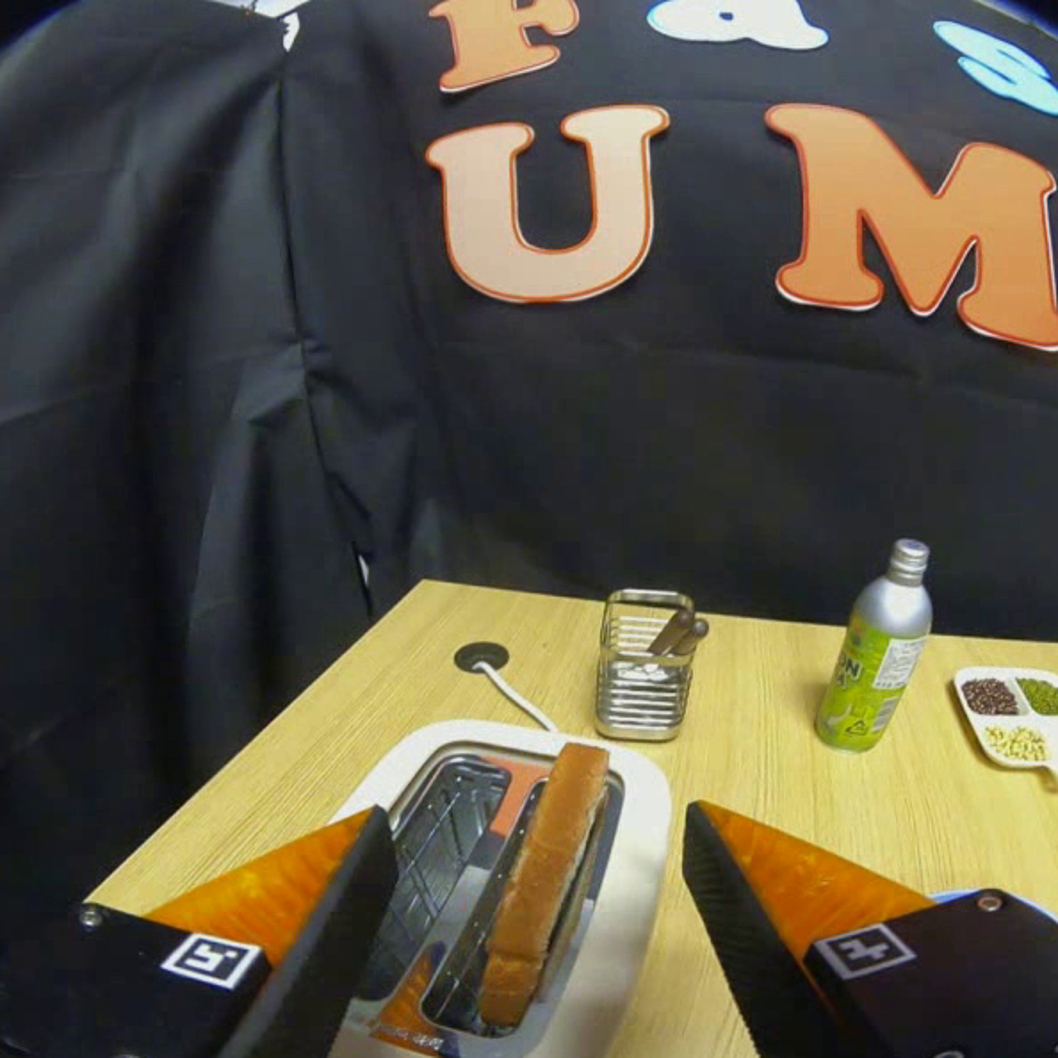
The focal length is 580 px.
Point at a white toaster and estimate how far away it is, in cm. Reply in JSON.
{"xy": [613, 1001], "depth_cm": 12.5}
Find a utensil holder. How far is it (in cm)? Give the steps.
Location: (647, 663)
Edges: (601, 662), (692, 667)
Size in the image = sqrt((692 - 601)^2 + (667 - 662)^2) = 91 px
True size ≈ 7.0 cm
Distance = focal length * true size / size in the image = 580 * 7.0 / 91 = 44.6 cm
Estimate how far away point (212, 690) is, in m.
0.723
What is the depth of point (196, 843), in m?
0.333
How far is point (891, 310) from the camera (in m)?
0.489
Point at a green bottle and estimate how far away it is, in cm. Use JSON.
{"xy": [873, 672], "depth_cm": 38.6}
